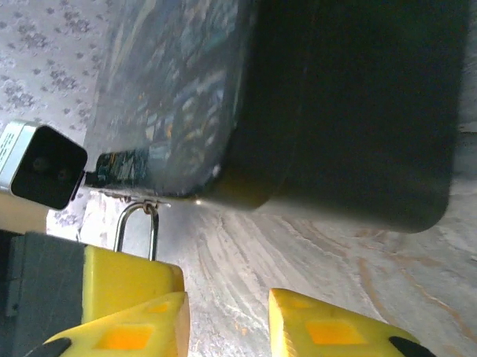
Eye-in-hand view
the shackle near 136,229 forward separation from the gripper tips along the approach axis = 243 millimeters
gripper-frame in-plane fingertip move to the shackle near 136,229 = left by 107 millimeters, down by 128 millimeters
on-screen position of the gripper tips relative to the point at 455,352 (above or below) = above
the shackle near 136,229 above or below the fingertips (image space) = above
